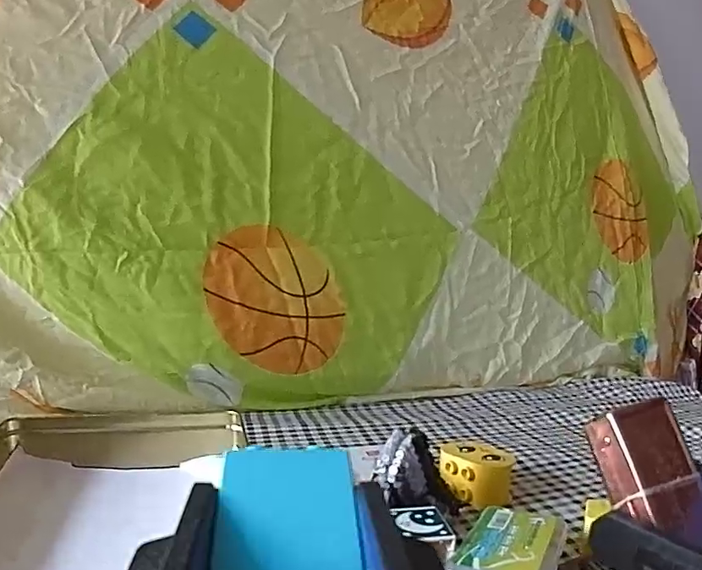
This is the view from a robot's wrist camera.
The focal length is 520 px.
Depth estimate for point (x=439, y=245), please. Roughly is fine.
Approximately 24 inches.
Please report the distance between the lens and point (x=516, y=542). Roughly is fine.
Approximately 9 inches.
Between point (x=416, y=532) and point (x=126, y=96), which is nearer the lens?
Point (x=416, y=532).
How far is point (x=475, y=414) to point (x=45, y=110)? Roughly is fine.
Approximately 22 inches.
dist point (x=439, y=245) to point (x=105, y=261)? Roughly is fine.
Approximately 15 inches.
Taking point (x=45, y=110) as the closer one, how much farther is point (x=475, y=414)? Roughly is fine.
Approximately 4 inches.
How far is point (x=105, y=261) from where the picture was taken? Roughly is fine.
Approximately 19 inches.
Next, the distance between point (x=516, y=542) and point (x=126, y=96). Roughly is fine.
Approximately 20 inches.
